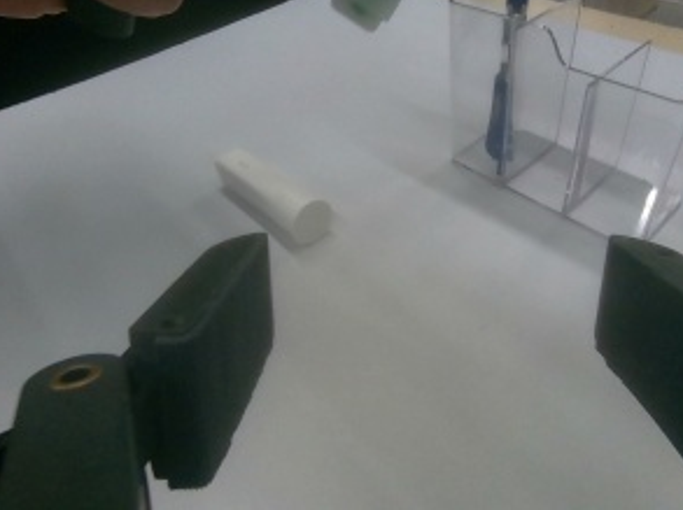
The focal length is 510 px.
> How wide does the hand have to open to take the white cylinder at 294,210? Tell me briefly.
Maybe 0.024 meters.
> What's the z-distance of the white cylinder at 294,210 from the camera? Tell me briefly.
0.267 meters or so.
